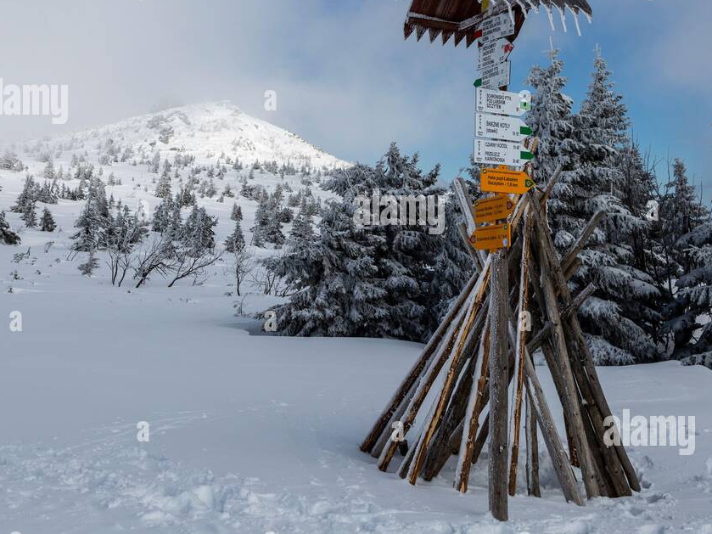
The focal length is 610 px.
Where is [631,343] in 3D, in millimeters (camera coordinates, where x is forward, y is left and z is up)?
(17786, -8281, -2290)

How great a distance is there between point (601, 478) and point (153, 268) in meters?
34.1

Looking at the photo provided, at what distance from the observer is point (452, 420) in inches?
256

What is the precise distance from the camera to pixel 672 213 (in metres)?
22.8

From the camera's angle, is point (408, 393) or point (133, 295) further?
point (133, 295)

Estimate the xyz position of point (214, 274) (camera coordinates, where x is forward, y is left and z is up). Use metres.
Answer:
(46.40, 10.52, -0.54)

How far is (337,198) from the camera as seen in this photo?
2225 cm

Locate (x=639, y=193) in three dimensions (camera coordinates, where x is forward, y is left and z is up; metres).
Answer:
(22.69, -10.94, 2.85)

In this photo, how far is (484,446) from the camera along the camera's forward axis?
7.07 m

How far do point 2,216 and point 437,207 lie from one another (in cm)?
4726

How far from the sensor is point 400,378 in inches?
544

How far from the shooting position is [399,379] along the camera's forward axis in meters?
13.7

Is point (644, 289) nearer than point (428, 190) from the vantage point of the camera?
Yes

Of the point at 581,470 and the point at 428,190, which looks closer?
the point at 581,470

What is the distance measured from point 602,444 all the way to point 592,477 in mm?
393

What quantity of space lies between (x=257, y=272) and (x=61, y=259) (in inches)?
556

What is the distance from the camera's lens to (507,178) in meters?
5.97

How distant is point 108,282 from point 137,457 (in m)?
31.3

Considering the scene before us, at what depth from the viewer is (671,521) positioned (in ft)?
16.4

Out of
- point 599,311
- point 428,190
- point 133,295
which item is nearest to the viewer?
point 599,311

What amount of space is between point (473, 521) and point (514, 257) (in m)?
2.82

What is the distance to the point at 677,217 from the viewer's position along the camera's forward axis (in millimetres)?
22344

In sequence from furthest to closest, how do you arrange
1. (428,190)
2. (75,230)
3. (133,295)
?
(75,230) → (133,295) → (428,190)
